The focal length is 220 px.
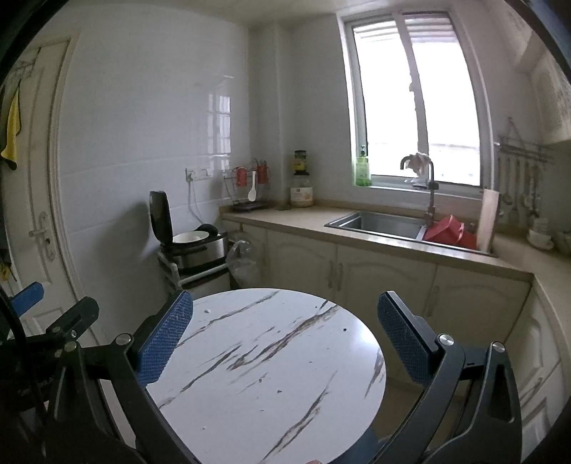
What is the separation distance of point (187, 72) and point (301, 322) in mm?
1636

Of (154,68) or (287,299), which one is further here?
(154,68)

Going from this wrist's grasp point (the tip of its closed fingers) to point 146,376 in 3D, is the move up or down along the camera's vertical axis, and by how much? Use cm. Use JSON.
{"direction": "down", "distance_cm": 1.9}

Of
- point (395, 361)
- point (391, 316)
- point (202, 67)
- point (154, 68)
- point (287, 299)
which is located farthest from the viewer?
point (202, 67)

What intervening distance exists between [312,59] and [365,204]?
1211 mm

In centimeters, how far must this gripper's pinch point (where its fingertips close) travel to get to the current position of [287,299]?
52.5

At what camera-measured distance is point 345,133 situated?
4.425 ft

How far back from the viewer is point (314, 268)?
1.04m

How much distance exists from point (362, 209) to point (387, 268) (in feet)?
2.21

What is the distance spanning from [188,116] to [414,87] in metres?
1.52

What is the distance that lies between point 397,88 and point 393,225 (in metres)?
0.93

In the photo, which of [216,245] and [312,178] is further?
[312,178]

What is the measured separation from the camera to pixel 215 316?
0.55 meters

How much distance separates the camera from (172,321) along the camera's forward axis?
0.09m

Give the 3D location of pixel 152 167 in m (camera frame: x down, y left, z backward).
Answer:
(-0.383, 0.786, -1.130)

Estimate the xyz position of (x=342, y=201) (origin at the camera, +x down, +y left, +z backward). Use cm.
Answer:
(-20.7, -41.6, -148.4)

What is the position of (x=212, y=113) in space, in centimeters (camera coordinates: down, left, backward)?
(-84.4, 50.4, -136.6)

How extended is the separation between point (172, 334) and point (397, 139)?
152.9 centimetres

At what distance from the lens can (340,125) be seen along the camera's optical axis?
4.437ft

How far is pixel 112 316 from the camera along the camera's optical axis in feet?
3.27

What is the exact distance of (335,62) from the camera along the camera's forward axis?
4.013ft

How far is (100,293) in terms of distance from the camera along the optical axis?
94.4 cm

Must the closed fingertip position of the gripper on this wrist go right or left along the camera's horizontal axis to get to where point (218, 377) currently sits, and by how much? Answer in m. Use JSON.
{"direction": "left", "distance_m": 0.128}

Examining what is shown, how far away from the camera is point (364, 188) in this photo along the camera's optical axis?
1363mm

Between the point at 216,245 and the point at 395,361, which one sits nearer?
the point at 395,361

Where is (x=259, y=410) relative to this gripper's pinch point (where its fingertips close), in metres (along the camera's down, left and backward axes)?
(0.268, 0.040, -0.153)

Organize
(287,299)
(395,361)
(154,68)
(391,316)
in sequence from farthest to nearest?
(154,68) → (395,361) → (287,299) → (391,316)
